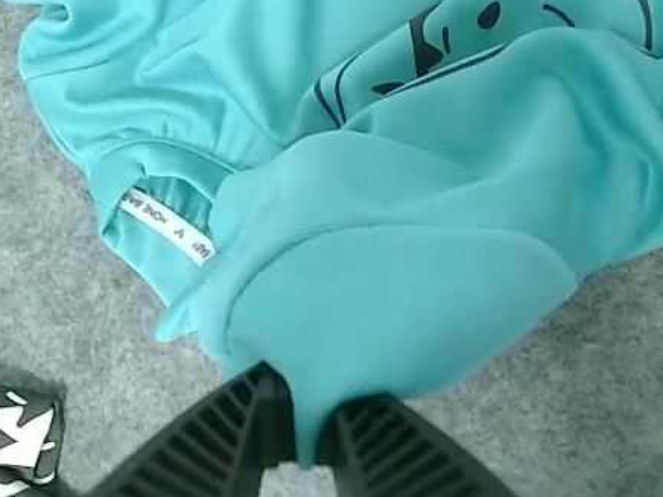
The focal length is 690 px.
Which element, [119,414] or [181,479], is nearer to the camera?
[181,479]

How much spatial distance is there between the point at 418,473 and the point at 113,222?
0.195 meters

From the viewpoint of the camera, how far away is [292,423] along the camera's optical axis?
0.397 feet

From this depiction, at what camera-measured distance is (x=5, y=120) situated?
0.972ft

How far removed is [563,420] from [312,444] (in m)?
0.176

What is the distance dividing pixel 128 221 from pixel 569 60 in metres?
0.164

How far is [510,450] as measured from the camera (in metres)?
0.269

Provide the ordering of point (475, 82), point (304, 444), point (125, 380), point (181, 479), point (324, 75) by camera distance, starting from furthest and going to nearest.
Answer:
point (125, 380), point (324, 75), point (475, 82), point (304, 444), point (181, 479)

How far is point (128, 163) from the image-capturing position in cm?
25.8

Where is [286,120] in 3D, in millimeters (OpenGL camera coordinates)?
(-17, 47, -255)

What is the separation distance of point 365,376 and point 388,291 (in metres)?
0.017

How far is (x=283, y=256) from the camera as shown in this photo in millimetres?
134

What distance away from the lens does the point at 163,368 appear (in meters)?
0.287

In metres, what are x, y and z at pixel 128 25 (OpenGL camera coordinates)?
(-0.076, 0.084, -0.260)

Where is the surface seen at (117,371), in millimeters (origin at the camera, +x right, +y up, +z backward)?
(-90, -52, -289)

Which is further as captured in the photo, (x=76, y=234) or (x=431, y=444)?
(x=76, y=234)

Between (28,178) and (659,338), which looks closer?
(659,338)

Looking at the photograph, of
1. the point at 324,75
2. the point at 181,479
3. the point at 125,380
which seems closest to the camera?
the point at 181,479

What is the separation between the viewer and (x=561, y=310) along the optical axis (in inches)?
10.51

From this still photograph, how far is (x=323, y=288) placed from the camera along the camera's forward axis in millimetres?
131

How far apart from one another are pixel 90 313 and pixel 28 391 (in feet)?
0.131

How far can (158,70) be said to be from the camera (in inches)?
10.21

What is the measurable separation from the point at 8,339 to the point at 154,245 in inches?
3.58
